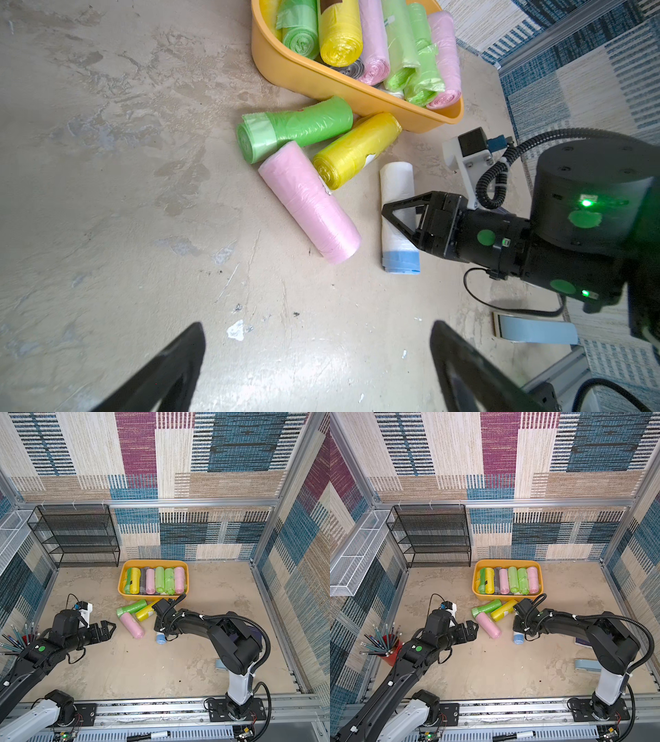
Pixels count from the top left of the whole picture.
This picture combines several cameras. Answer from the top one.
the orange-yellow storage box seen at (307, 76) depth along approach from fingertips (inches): 9.4
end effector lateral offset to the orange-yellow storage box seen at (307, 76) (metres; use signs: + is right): -0.014
